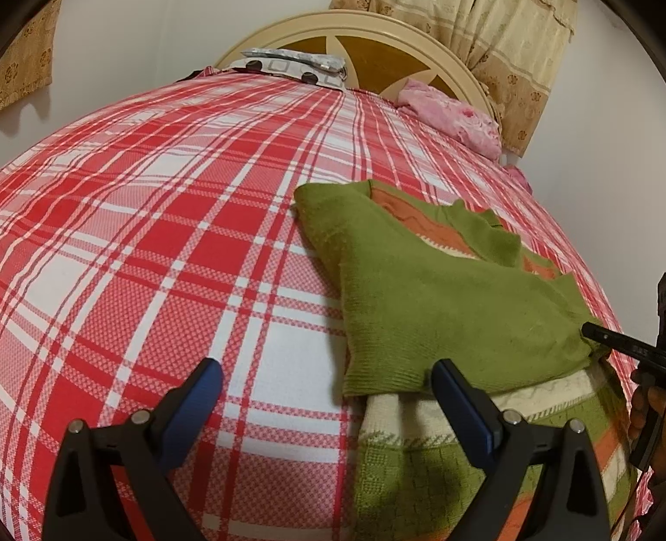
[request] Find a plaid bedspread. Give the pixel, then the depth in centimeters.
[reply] (159, 251), 13.7 centimeters
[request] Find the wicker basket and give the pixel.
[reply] I can't find the wicker basket in this picture.
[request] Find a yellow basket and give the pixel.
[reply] This photo doesn't show any yellow basket.
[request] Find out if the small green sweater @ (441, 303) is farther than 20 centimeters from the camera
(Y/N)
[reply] N.
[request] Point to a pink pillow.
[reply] (450, 116)
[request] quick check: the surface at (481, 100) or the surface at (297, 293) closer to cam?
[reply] The surface at (297, 293).
